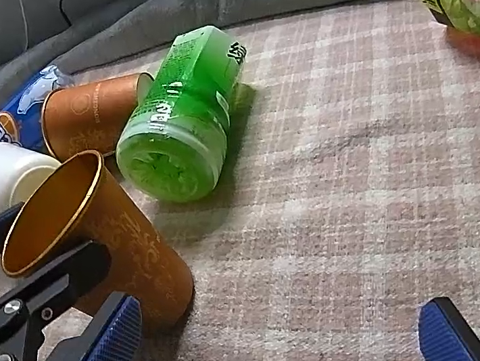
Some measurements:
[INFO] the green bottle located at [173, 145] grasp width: 56 millimetres
